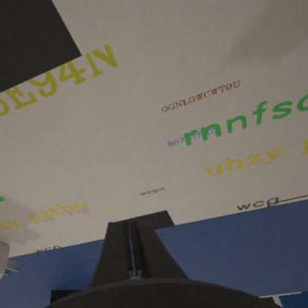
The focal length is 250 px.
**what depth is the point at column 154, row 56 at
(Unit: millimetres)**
I'd estimate 85 mm.

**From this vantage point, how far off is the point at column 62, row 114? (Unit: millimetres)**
Somewhere near 95 mm.

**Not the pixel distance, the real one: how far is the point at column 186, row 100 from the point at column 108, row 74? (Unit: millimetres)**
About 33 mm apart.

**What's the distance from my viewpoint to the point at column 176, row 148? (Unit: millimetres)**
It's roughly 122 mm from the lens.

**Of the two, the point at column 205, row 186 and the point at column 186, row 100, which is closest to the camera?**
The point at column 186, row 100, by the look of it.

